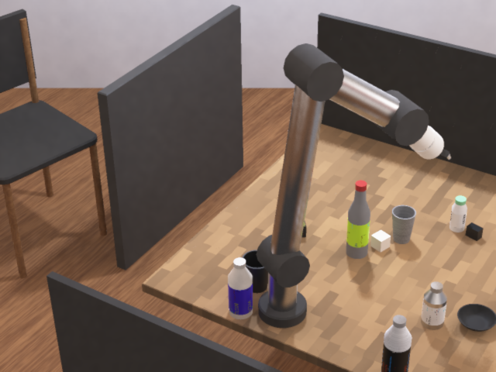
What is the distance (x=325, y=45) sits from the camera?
3090 millimetres

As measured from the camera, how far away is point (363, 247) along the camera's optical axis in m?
2.640

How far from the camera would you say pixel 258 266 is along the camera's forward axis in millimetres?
2569

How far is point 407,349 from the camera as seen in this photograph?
2.214m

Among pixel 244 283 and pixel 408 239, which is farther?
pixel 408 239

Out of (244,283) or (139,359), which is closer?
(139,359)

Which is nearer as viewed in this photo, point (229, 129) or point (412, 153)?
point (412, 153)

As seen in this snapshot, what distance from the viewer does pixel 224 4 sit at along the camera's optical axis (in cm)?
464.9

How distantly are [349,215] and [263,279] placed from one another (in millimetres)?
296

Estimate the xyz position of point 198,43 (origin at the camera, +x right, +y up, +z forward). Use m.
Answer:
(-0.190, 0.540, 3.675)

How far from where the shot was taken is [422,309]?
2.417 meters

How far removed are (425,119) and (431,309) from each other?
49.1 centimetres

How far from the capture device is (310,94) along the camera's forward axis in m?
2.090

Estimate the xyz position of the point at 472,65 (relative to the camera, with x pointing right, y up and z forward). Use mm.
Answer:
(659, 354, 2841)

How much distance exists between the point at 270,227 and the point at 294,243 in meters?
0.463

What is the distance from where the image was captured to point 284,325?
7.952 ft

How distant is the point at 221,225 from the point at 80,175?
1620 mm

